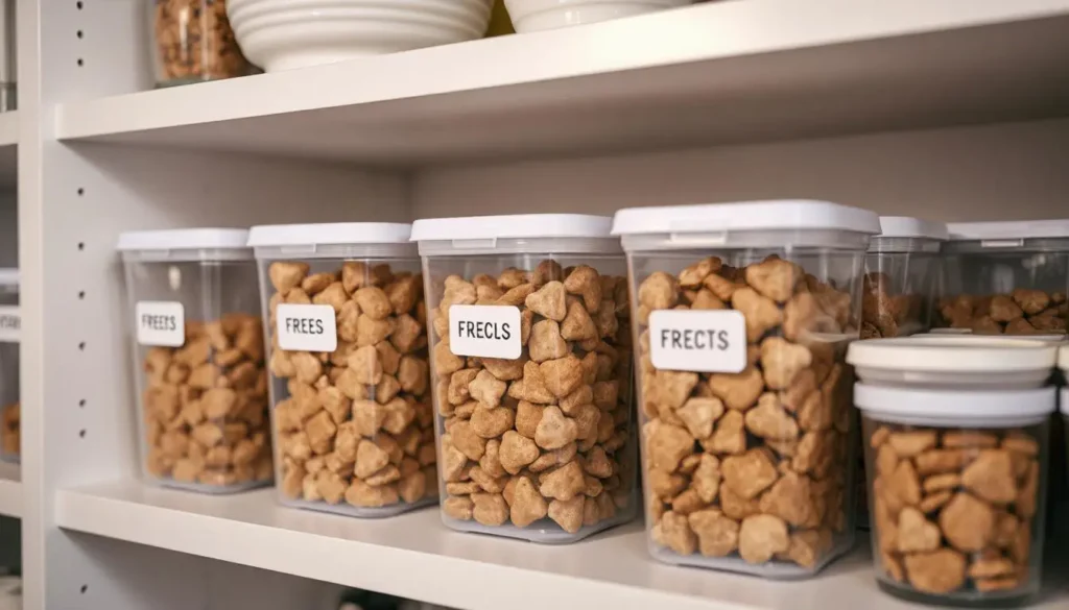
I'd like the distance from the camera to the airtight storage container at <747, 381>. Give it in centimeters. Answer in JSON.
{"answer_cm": 78.2}

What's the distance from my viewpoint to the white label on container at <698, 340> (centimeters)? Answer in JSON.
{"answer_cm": 78.8}

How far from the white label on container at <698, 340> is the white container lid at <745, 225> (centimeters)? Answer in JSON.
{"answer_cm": 6.2}

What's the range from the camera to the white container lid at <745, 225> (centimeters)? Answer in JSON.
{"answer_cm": 77.7}

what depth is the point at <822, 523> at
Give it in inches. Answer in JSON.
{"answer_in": 31.8}

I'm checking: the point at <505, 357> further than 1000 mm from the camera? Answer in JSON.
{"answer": false}

